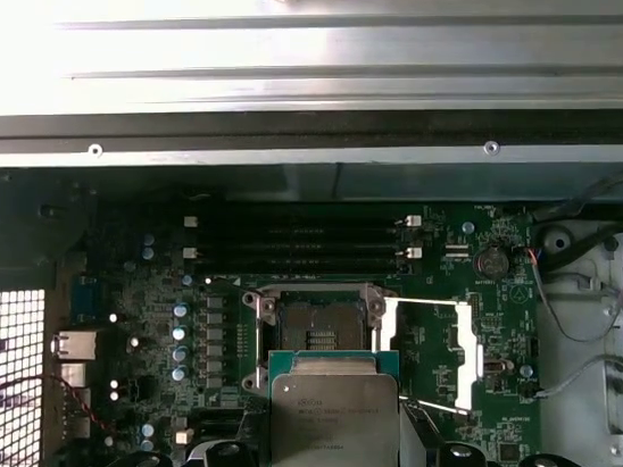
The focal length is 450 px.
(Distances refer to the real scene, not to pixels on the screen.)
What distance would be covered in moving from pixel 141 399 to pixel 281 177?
175 millimetres

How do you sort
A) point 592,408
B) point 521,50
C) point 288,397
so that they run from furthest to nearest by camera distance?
point 521,50, point 592,408, point 288,397

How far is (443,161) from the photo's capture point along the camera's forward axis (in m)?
0.15

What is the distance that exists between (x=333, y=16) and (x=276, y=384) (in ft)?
0.93

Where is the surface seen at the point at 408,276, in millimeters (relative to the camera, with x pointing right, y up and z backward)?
(64, -29, -299)

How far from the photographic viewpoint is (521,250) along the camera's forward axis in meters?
0.30

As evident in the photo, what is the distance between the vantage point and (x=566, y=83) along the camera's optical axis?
1.071 feet

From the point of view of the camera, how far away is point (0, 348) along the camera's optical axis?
0.747 ft

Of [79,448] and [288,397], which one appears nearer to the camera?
[288,397]

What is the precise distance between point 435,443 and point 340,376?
0.142 feet

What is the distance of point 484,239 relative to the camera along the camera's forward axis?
0.988ft

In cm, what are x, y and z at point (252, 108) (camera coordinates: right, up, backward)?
(-4.3, 9.1, -32.8)

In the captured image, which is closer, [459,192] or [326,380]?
[326,380]

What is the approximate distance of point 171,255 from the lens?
301mm

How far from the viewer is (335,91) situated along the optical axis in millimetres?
329

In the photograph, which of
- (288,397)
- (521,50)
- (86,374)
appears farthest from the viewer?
(521,50)

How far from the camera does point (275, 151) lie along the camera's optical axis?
0.15 metres

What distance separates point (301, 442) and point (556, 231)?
25.2 centimetres

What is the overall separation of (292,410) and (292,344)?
14.3 centimetres

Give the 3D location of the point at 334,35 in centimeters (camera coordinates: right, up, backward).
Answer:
(1.7, 14.7, -33.5)

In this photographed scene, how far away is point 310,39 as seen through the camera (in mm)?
334

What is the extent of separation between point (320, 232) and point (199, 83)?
144mm

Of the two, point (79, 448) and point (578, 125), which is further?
point (79, 448)
